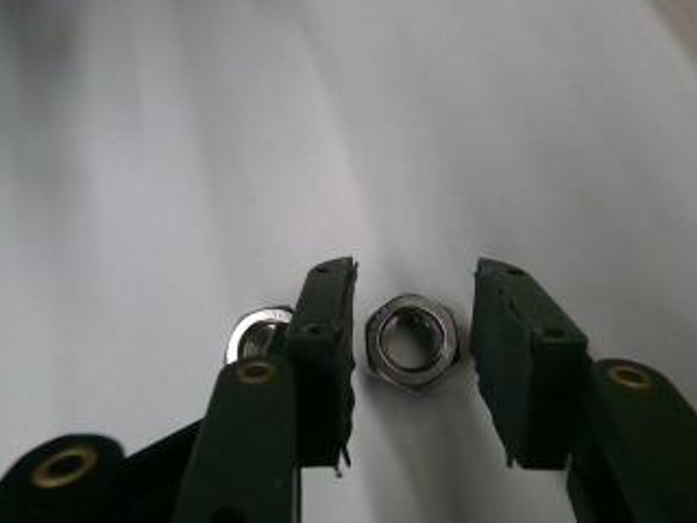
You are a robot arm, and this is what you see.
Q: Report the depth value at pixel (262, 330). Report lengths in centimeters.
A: Somewhere near 11.0 cm.
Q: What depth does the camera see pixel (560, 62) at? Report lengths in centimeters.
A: That's 14.0 cm.
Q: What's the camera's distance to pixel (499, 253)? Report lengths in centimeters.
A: Close to 12.2 cm.
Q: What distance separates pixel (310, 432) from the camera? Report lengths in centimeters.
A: Roughly 7.1 cm.
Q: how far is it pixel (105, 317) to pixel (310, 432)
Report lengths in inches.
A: About 3.4 in apart.
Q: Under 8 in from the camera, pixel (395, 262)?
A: Yes.
